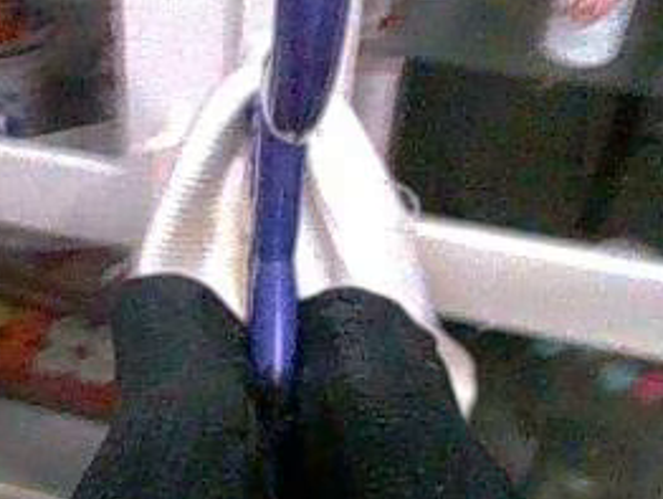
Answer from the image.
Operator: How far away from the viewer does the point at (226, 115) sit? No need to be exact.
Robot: approx. 11 centimeters
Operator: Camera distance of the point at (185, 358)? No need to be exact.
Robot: approx. 8 centimeters
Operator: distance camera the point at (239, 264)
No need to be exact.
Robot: approx. 10 centimeters
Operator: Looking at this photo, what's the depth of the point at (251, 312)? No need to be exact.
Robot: approx. 10 centimeters
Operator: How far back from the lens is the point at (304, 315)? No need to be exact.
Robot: approx. 10 centimeters
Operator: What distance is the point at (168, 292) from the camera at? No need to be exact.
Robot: approx. 9 centimeters
